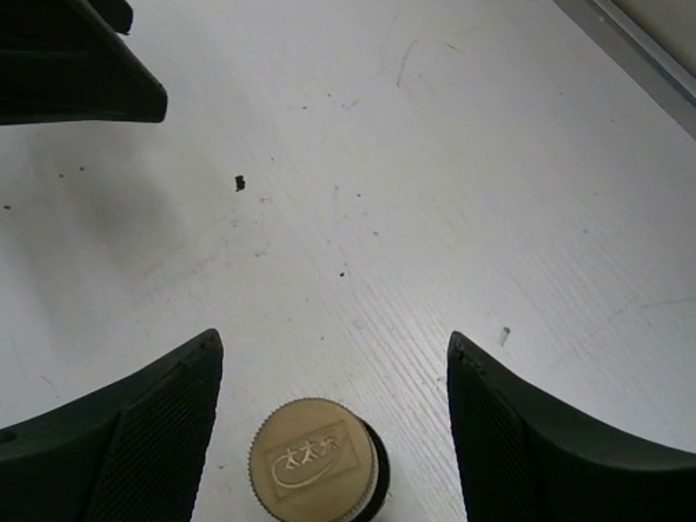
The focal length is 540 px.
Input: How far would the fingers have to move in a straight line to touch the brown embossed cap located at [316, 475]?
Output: 1.6 inches.
